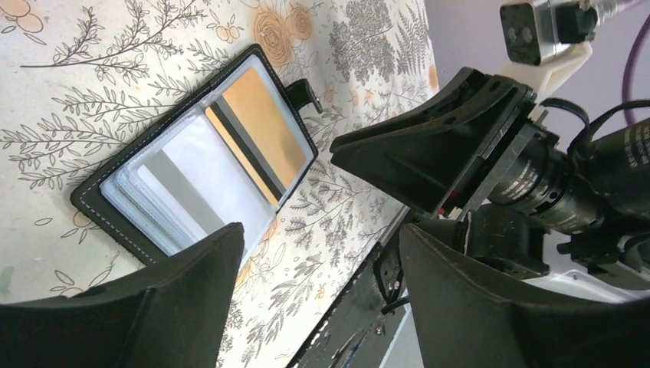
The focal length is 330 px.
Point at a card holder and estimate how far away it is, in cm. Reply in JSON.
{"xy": [132, 195], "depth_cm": 16.2}
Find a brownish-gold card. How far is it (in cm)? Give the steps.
Pixel: (249, 122)
Edge pixels: (227, 87), (293, 181)
Size in pixels = √((293 − 227)² + (181 − 87)²) = 115 px
Real size ≈ 8.5 cm
Distance = focal length × real size / size in pixels = 330 × 8.5 / 115 = 24.4 cm
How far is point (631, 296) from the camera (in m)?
0.343
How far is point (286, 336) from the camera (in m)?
0.264
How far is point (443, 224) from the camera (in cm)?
41.1
